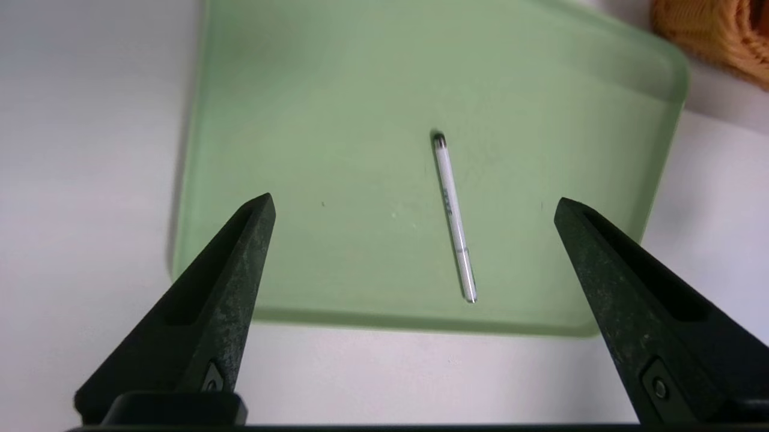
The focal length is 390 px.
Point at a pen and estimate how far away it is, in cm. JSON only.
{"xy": [454, 217], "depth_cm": 30.2}
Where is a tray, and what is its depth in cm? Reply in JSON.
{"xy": [253, 89], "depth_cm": 24.5}
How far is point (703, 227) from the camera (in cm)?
40.0
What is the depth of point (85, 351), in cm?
24.8
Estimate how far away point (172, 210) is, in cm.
24.7
